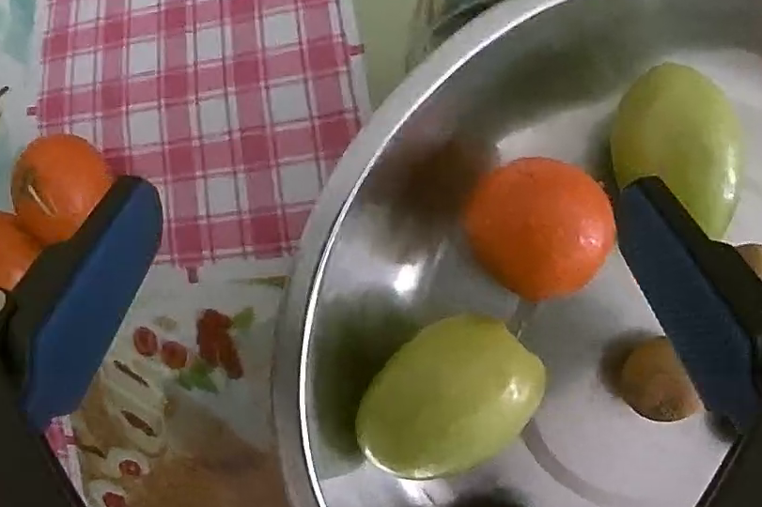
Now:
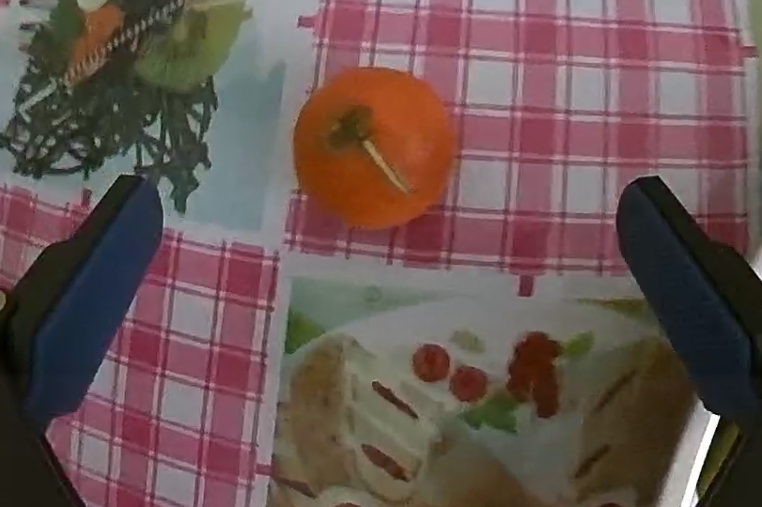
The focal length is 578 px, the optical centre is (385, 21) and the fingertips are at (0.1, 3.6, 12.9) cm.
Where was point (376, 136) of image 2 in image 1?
[37, 183]
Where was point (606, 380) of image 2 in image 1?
[270, 344]
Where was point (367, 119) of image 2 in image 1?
[33, 173]
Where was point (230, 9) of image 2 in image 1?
out of view
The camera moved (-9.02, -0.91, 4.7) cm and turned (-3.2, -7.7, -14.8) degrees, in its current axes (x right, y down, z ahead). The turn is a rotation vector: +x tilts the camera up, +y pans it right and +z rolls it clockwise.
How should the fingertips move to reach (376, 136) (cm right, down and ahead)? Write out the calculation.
Match in image 1: (37, 183)
Lens distortion: too large to triangulate
Estimated depth: about 11.5 cm
Right of the camera = (x - centre x) * depth / focal length = (376 - 385) * 11.5 / 578 = -0.2 cm
Down from the camera = (y - centre y) * depth / focal length = (136 - 21) * 11.5 / 578 = 2.3 cm
Offset = (right, down, depth) - fingertips = (-0.2, 2.3, 11.5) - (0.1, 3.6, 12.9) = (-0.3, -1.3, -1.4) cm
Between the fingers? maybe
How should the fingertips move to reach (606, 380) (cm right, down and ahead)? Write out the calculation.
Match in image 1: (270, 344)
Lens distortion: too large to triangulate
Estimated depth: about 11.5 cm
Right of the camera: about 5.5 cm
Down from the camera: about 8.9 cm
Offset = (right, down, depth) - fingertips = (5.5, 8.9, 11.5) - (0.1, 3.6, 12.9) = (5.4, 5.3, -1.4) cm
Between the fingers? no
